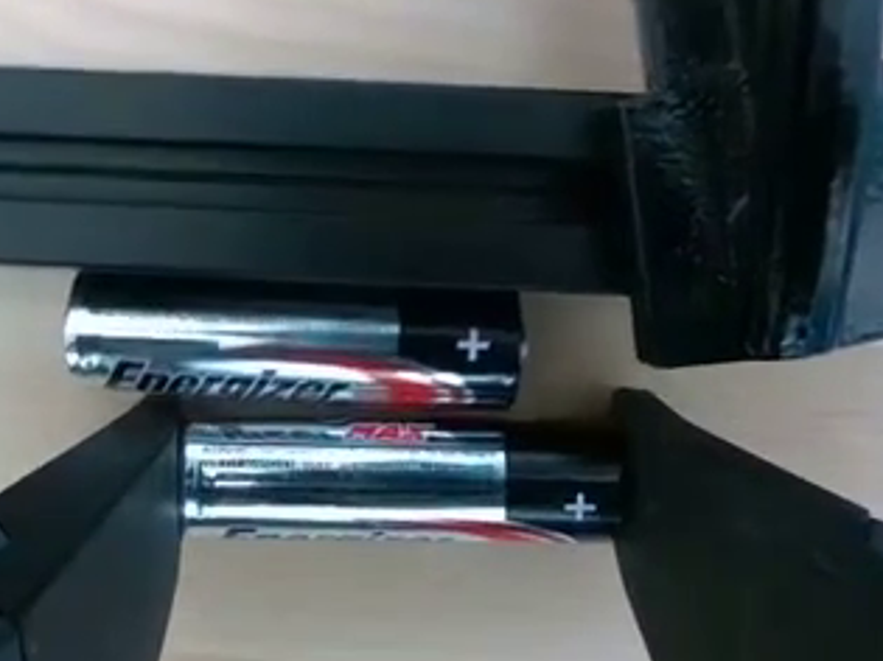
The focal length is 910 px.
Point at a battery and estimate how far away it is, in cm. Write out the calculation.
Position in the image: (169, 337)
Opposite edges: (65, 332), (521, 354)
Size in the image = √((521 - 65)² + (354 - 332)²) = 457 px
Actual size ≈ 4.4 cm
Depth = focal length · actual size / size in the image = 910 · 4.4 / 457 = 8.8 cm
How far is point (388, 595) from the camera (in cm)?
10.6
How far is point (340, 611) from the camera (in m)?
0.107
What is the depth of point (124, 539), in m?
0.080
